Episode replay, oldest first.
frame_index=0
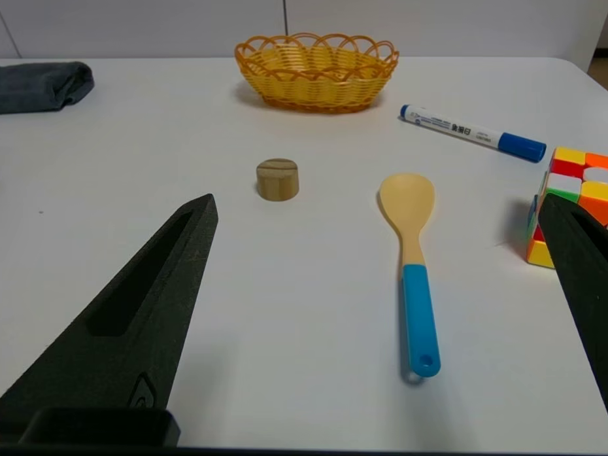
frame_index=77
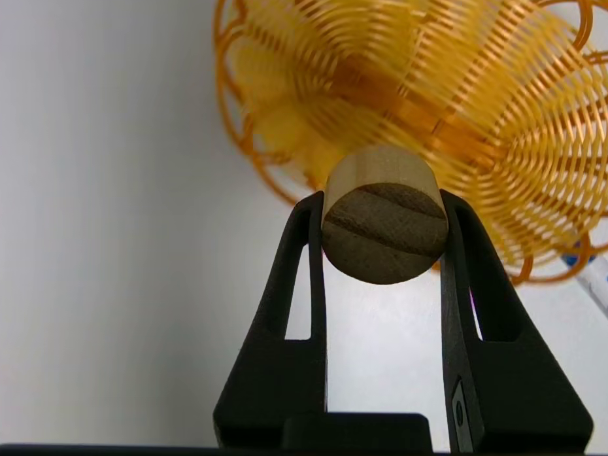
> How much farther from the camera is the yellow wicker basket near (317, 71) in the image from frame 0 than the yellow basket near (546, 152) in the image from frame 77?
300 millimetres
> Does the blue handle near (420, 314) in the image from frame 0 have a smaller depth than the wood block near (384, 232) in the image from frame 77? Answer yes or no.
No
